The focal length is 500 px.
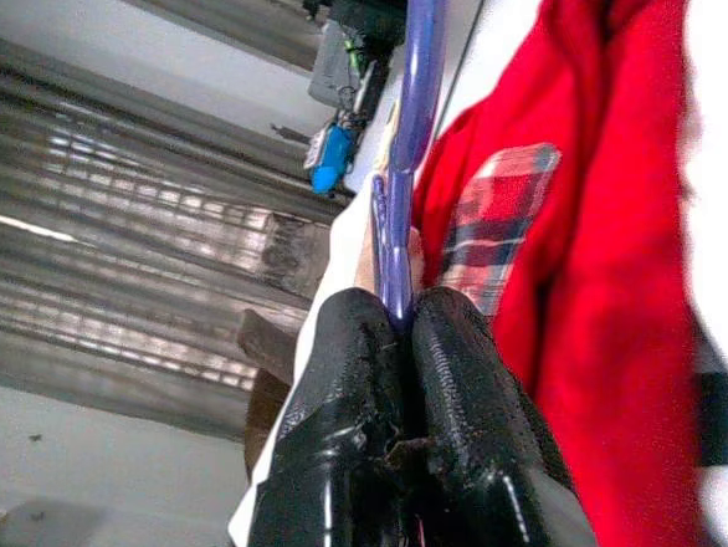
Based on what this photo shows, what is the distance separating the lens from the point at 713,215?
0.169m

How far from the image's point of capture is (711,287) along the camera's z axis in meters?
0.160

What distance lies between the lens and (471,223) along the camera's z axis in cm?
25.1

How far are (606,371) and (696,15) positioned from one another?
0.160m

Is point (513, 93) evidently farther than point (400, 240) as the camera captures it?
Yes

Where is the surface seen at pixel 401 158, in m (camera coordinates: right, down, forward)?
(0.006, -0.019, 0.084)

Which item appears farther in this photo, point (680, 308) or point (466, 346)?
point (680, 308)

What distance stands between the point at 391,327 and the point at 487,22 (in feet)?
1.964

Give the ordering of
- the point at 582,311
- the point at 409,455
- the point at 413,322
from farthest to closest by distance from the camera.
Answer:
1. the point at 582,311
2. the point at 413,322
3. the point at 409,455

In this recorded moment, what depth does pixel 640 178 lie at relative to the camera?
0.190m

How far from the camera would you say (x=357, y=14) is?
1.007 metres

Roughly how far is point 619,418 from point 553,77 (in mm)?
158

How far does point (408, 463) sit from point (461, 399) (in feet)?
0.034

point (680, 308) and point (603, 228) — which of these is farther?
point (603, 228)

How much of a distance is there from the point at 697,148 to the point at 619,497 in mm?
128

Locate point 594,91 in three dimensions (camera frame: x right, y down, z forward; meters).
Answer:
(0.103, -0.082, 0.224)

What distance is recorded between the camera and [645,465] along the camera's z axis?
150 millimetres

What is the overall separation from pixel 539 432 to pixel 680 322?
0.408ft

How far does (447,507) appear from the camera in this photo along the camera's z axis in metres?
0.058

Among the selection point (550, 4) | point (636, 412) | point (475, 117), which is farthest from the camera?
point (475, 117)

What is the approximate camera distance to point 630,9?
0.226 meters

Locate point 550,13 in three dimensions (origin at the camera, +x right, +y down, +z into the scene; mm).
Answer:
(88, -123, 236)

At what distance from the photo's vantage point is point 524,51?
10.15 inches
